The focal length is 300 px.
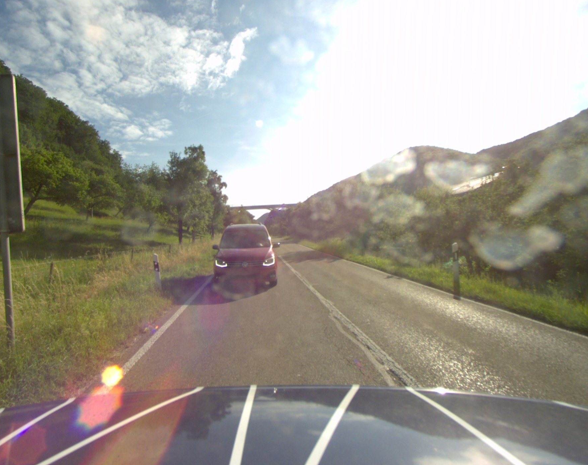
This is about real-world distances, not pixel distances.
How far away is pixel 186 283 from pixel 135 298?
8.49 feet

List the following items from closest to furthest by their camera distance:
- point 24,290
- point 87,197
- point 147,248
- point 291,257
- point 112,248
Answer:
point 24,290 → point 291,257 → point 112,248 → point 147,248 → point 87,197

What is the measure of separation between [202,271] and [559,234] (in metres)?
11.5

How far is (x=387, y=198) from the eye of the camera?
24306 mm

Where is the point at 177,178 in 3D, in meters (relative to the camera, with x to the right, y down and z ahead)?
(-9.72, -4.42, 23.71)

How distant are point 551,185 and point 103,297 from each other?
12024 millimetres

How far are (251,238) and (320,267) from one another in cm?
374

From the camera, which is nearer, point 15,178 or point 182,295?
point 15,178

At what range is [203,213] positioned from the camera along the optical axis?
965 inches

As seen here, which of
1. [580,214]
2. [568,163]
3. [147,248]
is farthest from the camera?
[147,248]

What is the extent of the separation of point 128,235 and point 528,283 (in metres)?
28.6

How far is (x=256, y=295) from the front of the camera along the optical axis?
25.5 ft

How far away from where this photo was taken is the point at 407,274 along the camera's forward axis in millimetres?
10171

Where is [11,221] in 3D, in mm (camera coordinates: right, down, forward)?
(-3468, -139, 3250)

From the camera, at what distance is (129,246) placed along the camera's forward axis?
2141cm

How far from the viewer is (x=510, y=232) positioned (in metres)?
14.4

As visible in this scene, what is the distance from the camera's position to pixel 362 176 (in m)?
26.1

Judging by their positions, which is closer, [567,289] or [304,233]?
[567,289]

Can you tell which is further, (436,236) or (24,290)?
(436,236)

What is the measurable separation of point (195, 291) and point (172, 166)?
60.5 ft

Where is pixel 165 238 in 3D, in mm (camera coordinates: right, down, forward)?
(-13816, 610, 30515)

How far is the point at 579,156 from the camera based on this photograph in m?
10.1

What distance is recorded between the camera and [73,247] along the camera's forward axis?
17.1 m
